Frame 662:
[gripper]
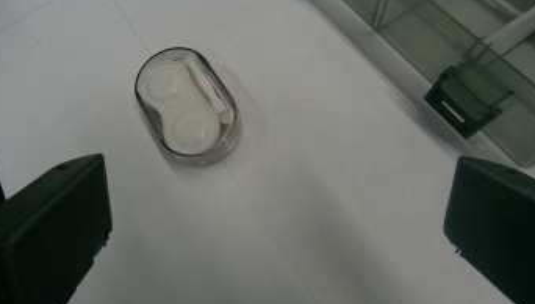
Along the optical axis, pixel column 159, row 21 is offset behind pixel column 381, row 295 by 56 millimeters.
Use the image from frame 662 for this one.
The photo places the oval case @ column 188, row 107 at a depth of 162 millimeters.
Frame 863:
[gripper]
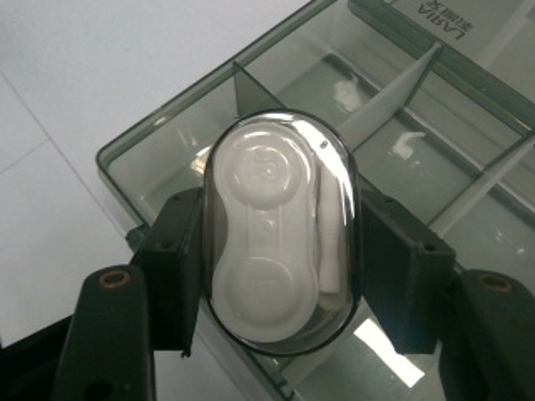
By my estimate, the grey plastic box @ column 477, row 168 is 167 millimeters from the camera.
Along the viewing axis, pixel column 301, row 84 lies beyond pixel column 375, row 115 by 35 millimeters.
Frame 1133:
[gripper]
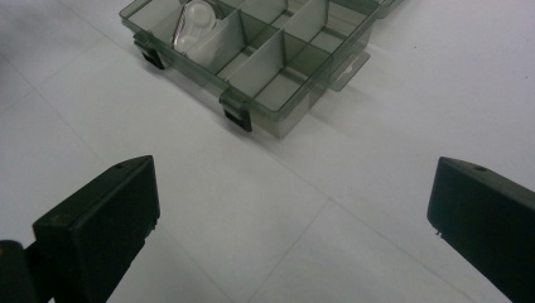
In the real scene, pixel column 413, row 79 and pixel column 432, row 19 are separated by 75 millimeters, point to point.
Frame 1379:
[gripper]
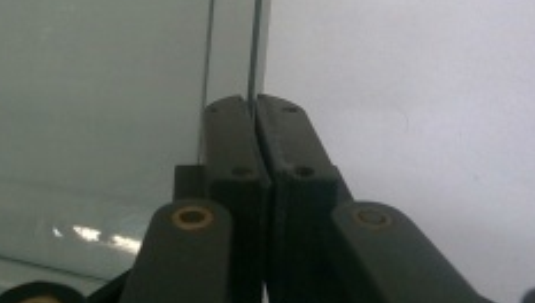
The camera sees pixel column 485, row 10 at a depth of 151 millimeters.
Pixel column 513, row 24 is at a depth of 150 millimeters.
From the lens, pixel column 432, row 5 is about 154 millimeters away.
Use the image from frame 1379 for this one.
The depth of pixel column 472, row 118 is 149 millimeters.
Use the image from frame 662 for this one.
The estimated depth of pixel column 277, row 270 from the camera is 152 millimeters.
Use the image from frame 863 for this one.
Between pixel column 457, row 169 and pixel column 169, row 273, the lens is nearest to pixel column 169, row 273.
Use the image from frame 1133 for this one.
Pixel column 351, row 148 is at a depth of 208 millimeters.
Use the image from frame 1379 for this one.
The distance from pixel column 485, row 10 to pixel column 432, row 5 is 14 millimeters.
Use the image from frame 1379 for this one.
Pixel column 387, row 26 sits 155 millimeters from the camera.
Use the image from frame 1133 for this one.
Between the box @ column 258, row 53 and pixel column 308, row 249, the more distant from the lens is the box @ column 258, row 53.
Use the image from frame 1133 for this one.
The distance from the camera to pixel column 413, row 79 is 228 millimeters.
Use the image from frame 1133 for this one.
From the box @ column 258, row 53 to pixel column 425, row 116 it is 137 millimeters.
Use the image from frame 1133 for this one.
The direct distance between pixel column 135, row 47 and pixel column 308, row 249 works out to 268 millimeters.
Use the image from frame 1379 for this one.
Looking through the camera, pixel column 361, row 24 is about 156 millimeters away.
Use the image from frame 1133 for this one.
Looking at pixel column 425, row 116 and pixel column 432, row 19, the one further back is pixel column 432, row 19.
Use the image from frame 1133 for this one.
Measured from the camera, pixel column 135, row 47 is 293 millimeters away.
